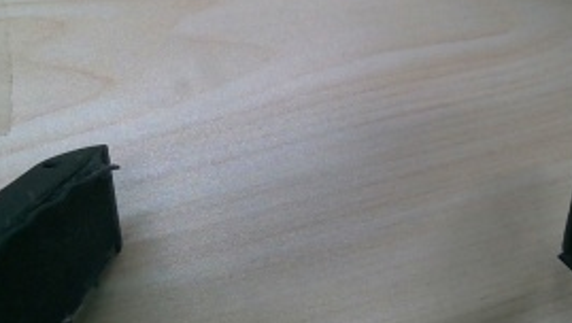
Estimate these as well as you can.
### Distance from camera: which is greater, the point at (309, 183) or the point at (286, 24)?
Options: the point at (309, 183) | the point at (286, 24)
the point at (286, 24)

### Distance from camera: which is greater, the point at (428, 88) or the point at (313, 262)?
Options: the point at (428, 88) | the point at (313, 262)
the point at (428, 88)

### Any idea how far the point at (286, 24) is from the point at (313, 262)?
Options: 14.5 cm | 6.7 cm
6.7 cm

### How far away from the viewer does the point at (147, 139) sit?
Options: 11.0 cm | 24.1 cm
11.0 cm

